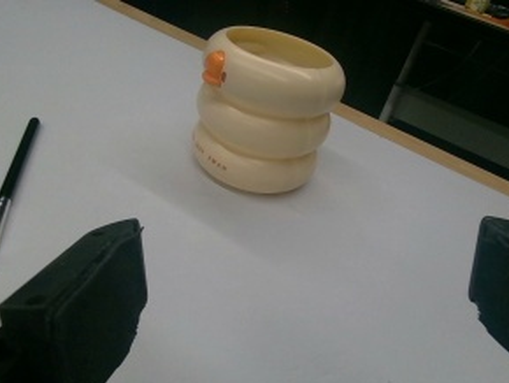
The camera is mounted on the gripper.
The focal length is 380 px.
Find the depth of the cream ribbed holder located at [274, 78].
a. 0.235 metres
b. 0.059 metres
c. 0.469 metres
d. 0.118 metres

a

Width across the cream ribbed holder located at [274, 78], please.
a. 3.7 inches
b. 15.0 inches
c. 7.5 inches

a

